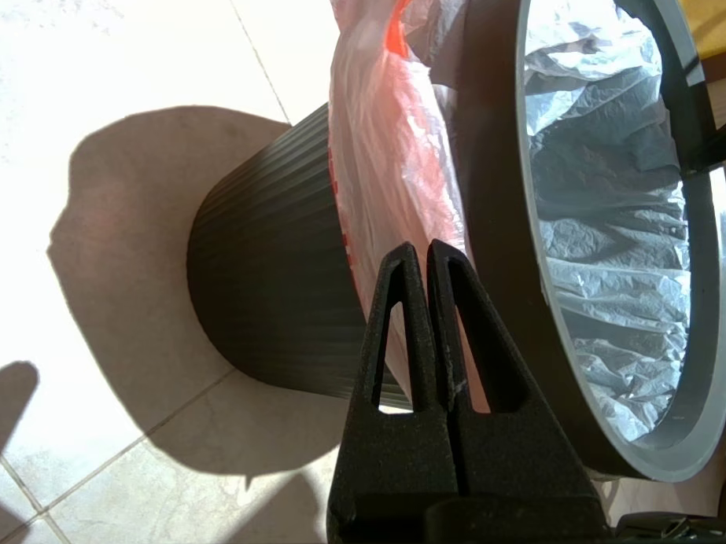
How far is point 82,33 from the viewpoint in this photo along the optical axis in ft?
1.173

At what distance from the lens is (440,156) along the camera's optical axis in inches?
5.94

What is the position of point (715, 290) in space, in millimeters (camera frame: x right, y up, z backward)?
(213, -11, -300)

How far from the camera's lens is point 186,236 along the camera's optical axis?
1.268 feet

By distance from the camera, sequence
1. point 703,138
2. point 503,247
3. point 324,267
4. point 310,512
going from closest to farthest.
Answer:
point 503,247, point 324,267, point 703,138, point 310,512

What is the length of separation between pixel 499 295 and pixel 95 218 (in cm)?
29.7

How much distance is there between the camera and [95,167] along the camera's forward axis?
35.1 cm

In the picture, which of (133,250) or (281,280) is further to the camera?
(133,250)

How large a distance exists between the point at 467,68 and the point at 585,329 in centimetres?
19.3

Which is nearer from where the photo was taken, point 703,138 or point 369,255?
point 369,255

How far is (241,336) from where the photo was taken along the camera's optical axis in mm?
348

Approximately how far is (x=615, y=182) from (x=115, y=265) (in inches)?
13.17

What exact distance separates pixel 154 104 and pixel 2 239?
0.143 metres

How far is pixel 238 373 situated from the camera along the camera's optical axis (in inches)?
15.69

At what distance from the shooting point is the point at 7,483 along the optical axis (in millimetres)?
295

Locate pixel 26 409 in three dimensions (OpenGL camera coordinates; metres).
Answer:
(-0.201, -0.082, -0.306)

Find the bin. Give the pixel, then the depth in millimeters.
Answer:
[267,290], 298 millimeters

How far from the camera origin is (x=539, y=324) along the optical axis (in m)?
0.145
